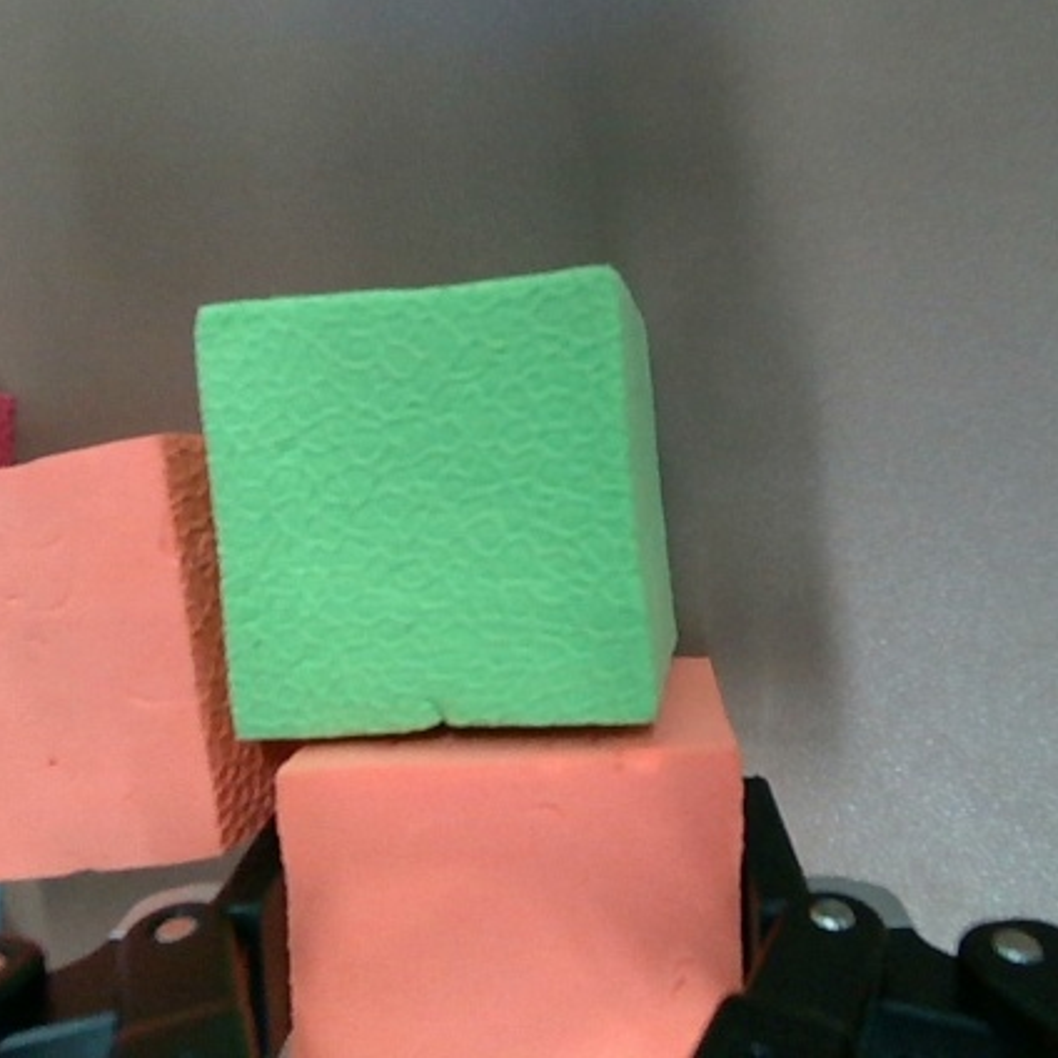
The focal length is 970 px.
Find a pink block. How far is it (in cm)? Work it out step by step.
Position in the image: (507, 894)
Endpoints: (288, 874), (739, 856)
Size in the image = √((739 − 288)² + (874 − 856)²) = 451 px
True size ≈ 5.8 cm
Distance from the camera = focal length × true size / size in the image = 970 × 5.8 / 451 = 12.5 cm
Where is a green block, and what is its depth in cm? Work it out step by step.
Position in the image: (430, 457)
Endpoints: (415, 289), (458, 724)
Size in the image = √((458 − 415)² + (724 − 289)²) = 437 px
True size ≈ 5.5 cm
Distance from the camera = focal length × true size / size in the image = 970 × 5.5 / 437 = 12.2 cm
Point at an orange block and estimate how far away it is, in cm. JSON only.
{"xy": [16, 622], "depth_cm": 13.0}
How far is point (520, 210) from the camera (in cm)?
18.5
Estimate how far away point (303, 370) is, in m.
0.123
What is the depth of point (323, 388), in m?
0.123
